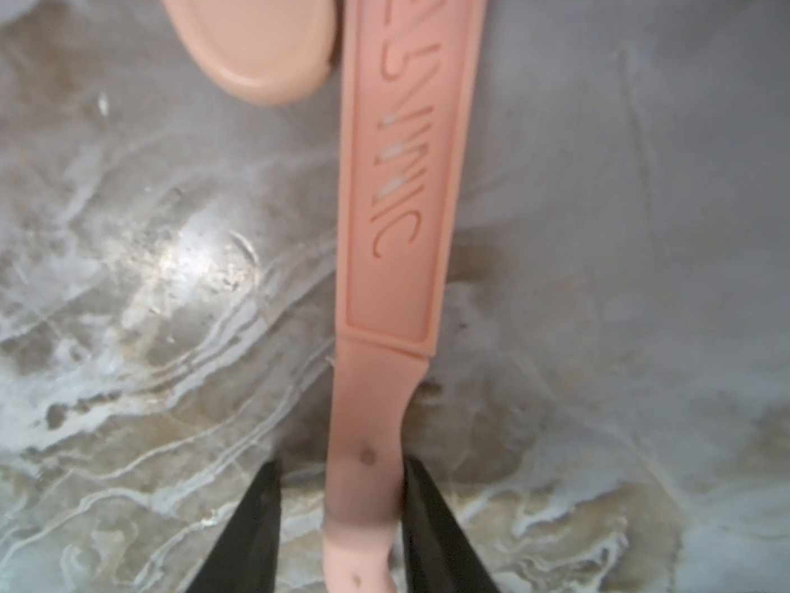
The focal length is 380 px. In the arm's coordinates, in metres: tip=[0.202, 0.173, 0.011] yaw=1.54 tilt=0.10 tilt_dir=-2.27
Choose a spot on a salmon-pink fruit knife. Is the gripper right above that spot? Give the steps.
Salmon-pink fruit knife: at (389, 221)
Spot straight below the gripper: (344, 482)
Offset right in the picture ≈ 0.008 m
Offset up in the picture ≈ 0.066 m
Picture right, in the arm's axes = (cos(yaw), sin(yaw)) = (cos(1.54), sin(1.54)) = (0.031, 1.000)
Picture up, in the arm's axes = (-sin(yaw), cos(yaw)) = (-1.000, 0.031)
Move = offset right × picture right + offset up × picture up = 0.008 × (0.031, 1.000) + 0.066 × (-1.000, 0.031) = (-0.066, 0.010) m
Goal = tip + move = (0.202, 0.173) + (-0.066, 0.010) = (0.136, 0.183) m
Distance to move = √((-0.066)² + 0.010²) = 0.067 m
Lined up (within 0.02 m)? 0.067 ≥ 0.02, so no
